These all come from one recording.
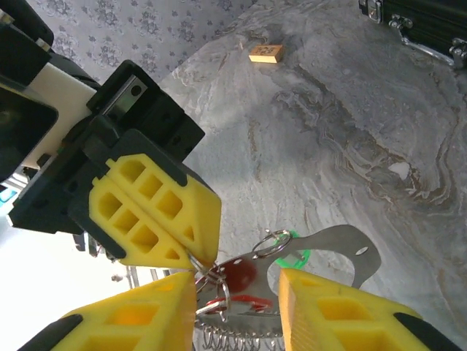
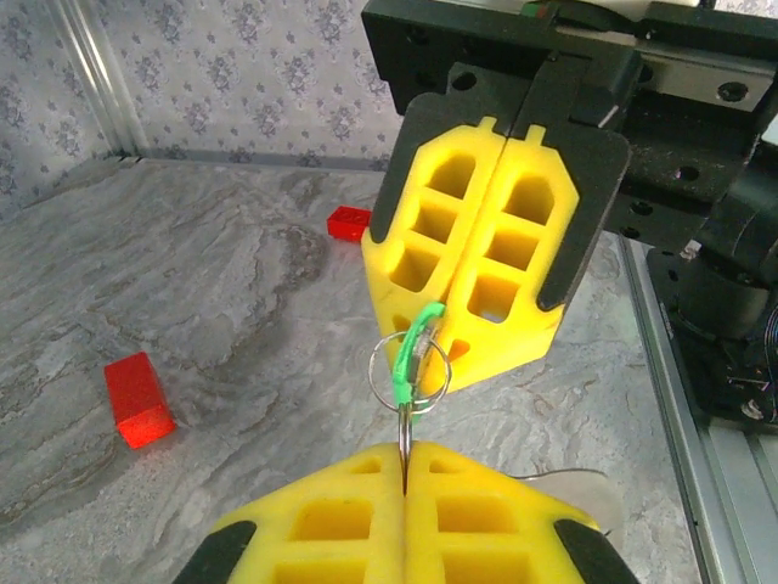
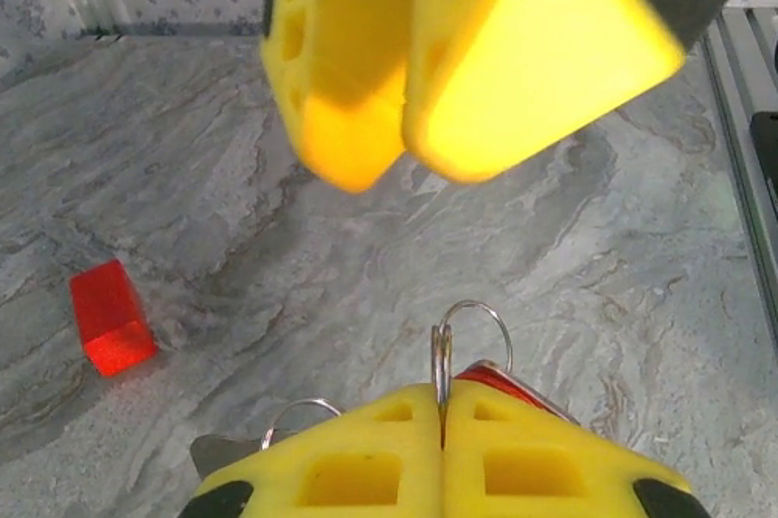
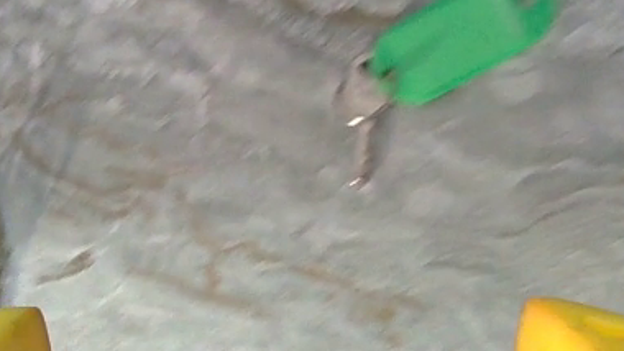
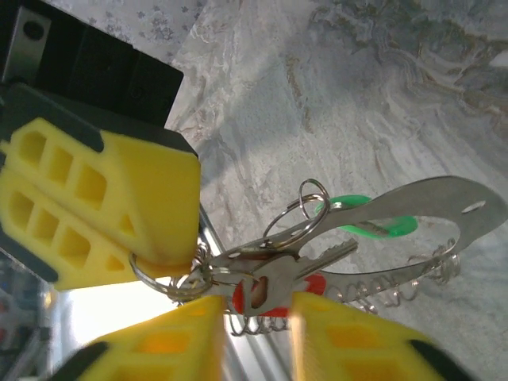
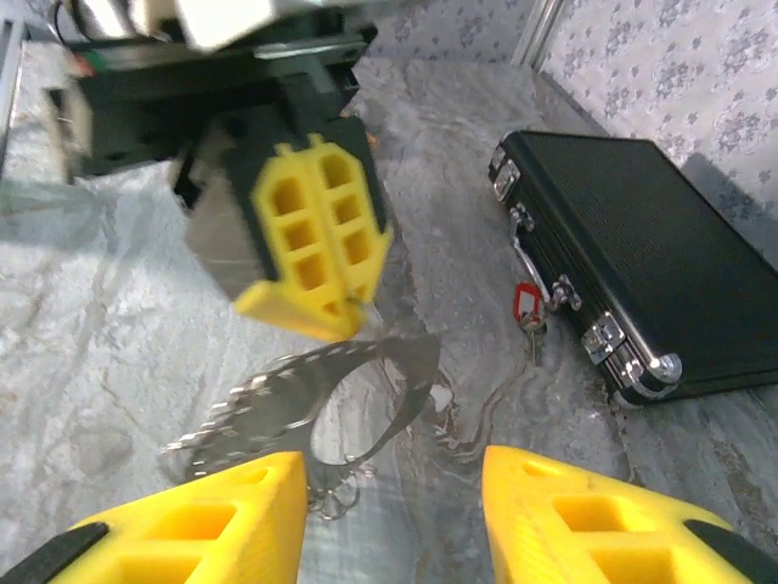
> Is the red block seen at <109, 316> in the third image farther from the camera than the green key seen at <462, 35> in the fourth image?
yes
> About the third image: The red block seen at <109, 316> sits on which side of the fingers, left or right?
left
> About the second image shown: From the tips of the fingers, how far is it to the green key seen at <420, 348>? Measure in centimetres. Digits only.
2.8
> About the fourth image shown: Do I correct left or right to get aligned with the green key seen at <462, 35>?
right
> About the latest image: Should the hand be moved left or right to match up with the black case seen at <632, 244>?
right
